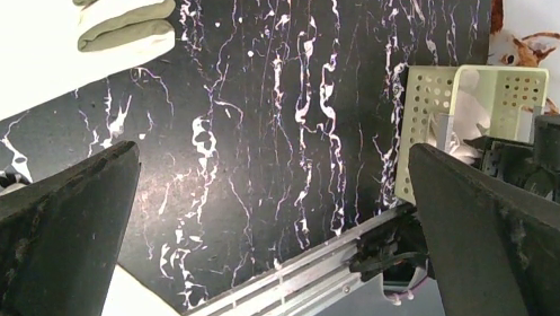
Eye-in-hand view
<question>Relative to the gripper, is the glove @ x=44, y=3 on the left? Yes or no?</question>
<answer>yes</answer>
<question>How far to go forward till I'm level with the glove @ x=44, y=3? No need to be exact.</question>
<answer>17 centimeters</answer>
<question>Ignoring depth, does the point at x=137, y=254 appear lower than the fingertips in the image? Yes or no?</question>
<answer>yes</answer>
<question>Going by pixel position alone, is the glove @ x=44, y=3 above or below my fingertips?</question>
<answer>above</answer>
